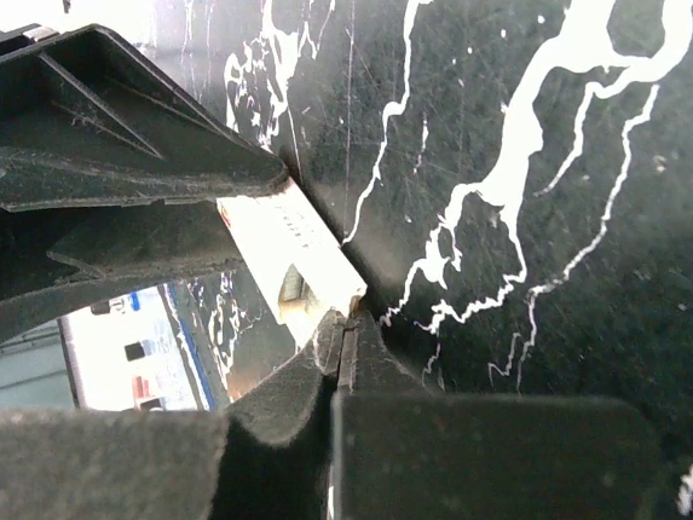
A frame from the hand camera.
point [209, 68] depth value:
23.5 centimetres
point [237, 211] range from camera:
17.8 centimetres
additional distance point [68, 376] beyond point [497, 21]:
217.1 centimetres
